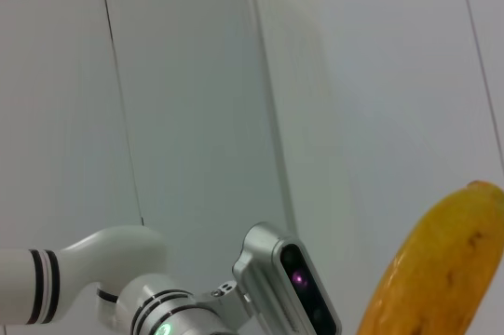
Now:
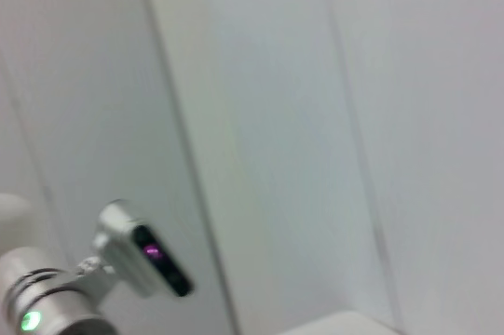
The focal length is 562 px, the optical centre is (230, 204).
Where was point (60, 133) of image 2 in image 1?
[174, 240]
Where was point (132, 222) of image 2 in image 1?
[281, 241]
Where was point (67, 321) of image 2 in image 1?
[201, 333]
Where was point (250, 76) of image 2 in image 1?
[377, 172]
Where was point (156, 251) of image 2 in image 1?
[301, 280]
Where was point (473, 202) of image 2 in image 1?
out of view
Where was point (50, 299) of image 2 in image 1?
[182, 314]
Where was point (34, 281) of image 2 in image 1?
[166, 299]
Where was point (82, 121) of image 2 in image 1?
[196, 229]
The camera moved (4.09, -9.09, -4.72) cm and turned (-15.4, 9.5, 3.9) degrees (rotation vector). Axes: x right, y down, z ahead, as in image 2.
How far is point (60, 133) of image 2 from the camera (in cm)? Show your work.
In image 1: (174, 240)
Lens distortion: small
With the camera's turn undone = (174, 240) rotated by (15.4, -9.5, -3.9) degrees = (72, 93)
Disparity in y = 93 - 133 = -40 px
Pixels from centre = 93 - 204 = -111 px
Depth = (focal length * move down - pixels from centre * move ahead) / disparity = (562 * (-9.09) - (-111) * (-4.72)) / (-40) = (-5108.58 - 523.92) / (-40) = -5632.5 / (-40) = 140.8 cm
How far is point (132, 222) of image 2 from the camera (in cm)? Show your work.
In image 1: (281, 241)
Lens distortion: small
With the camera's turn undone = (281, 241) rotated by (15.4, -9.5, -3.9) degrees = (184, 88)
Disparity in y = 88 - 222 = -134 px
Pixels from centre = 88 - 204 = -116 px
Depth = (focal length * move down - pixels from centre * move ahead) / disparity = (562 * (-9.09) - (-116) * (-4.72)) / (-134) = (-5108.58 - 547.52) / (-134) = -5656.1 / (-134) = 42.2 cm
